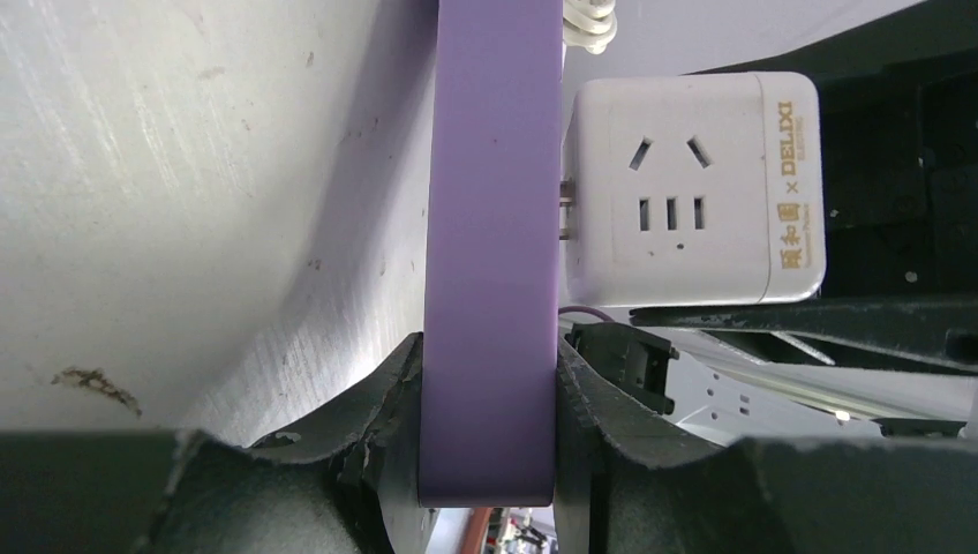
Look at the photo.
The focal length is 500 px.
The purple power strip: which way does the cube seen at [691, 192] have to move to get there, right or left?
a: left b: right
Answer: a
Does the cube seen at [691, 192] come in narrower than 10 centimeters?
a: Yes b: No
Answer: a
